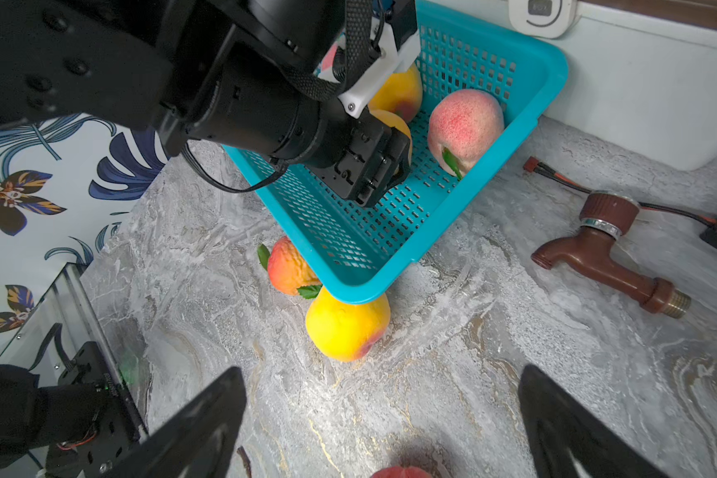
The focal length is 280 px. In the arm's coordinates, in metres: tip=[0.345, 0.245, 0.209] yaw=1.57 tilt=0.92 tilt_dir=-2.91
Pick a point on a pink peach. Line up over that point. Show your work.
Pink peach: at (467, 121)
Going straight down, the gripper lands at: (446, 368)
Error right in the picture ≈ 0.045 m
Error up in the picture ≈ 0.195 m
Picture right, in the arm's axes = (cos(yaw), sin(yaw)) = (cos(1.57), sin(1.57)) = (0.001, 1.000)
Picture up, in the arm's axes = (-sin(yaw), cos(yaw)) = (-1.000, 0.001)
Move = error right × picture right + error up × picture up = 0.045 × (0.001, 1.000) + 0.195 × (-1.000, 0.001) = (-0.195, 0.045) m
New position = tip + move = (0.345, 0.245) + (-0.195, 0.045) = (0.150, 0.290) m
Length of the move = √((-0.195)² + 0.045²) = 0.200 m
Already lined up (within 0.02 m)? 0.200 ≥ 0.02, so no
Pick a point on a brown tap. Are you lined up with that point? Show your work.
Brown tap: at (608, 213)
Going straight down, the gripper lands at: (446, 368)
Error right in the picture ≈ 0.150 m
Error up in the picture ≈ 0.114 m
Picture right, in the arm's axes = (cos(yaw), sin(yaw)) = (cos(1.57), sin(1.57)) = (0.001, 1.000)
Picture up, in the arm's axes = (-sin(yaw), cos(yaw)) = (-1.000, 0.001)
Move = error right × picture right + error up × picture up = 0.150 × (0.001, 1.000) + 0.114 × (-1.000, 0.001) = (-0.114, 0.150) m
New position = tip + move = (0.345, 0.245) + (-0.114, 0.150) = (0.231, 0.395) m
Length of the move = √((-0.114)² + 0.150²) = 0.188 m
Lined up (within 0.02 m)? 0.188 ≥ 0.02, so no
